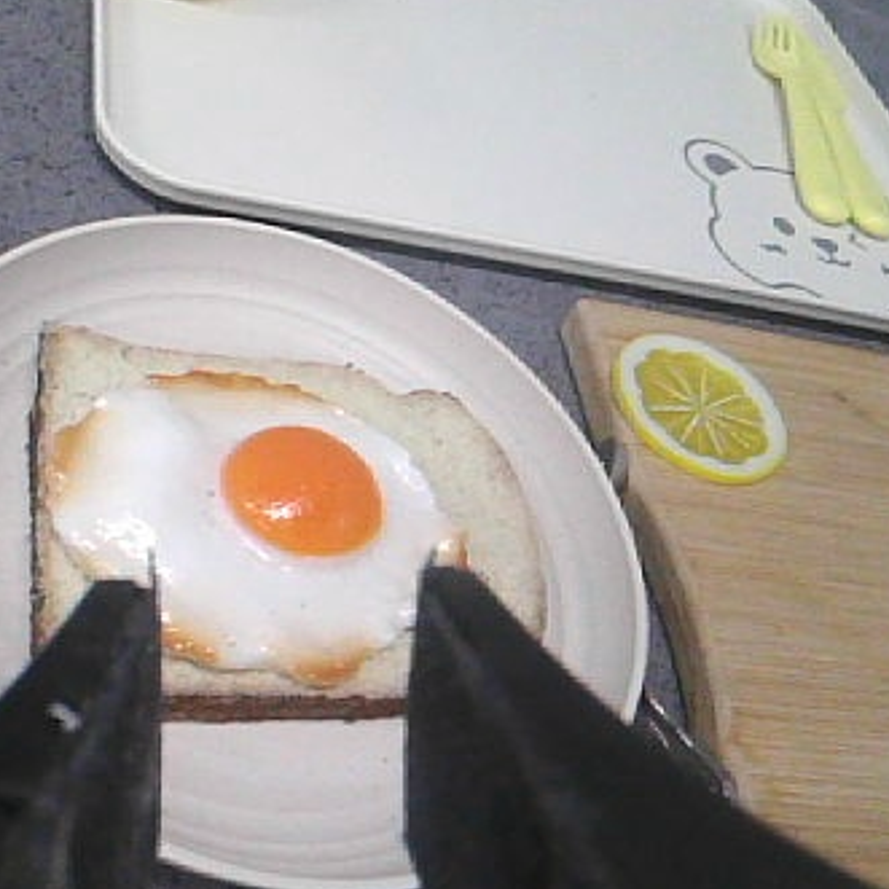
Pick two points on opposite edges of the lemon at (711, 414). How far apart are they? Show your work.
Actual size ≈ 5.9 cm
Opposite edges: (615, 361), (784, 455)
Size in the image = √((784 - 615)² + (455 - 361)²) = 193 px
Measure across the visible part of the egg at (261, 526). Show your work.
Actual size ≈ 9.2 cm
Opposite edges: (116, 390), (389, 645)
Size in the image = √((389 - 116)² + (645 - 390)²) = 374 px
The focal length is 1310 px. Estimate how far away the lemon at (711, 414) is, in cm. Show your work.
Depth = focal length × actual size / size in the image = 1310 × 5.9 / 193 = 40.0 cm
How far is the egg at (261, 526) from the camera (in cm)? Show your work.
Depth = focal length × actual size / size in the image = 1310 × 9.2 / 374 = 32.2 cm
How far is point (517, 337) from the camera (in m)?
0.437
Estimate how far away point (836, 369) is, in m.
0.454
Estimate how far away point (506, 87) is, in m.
0.541
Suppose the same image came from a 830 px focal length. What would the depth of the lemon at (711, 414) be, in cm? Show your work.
Depth = focal length × actual size / size in the image = 830 × 5.9 / 193 = 25.4 cm
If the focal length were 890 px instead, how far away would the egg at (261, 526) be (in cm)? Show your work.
Depth = focal length × actual size / size in the image = 890 × 9.2 / 374 = 21.9 cm
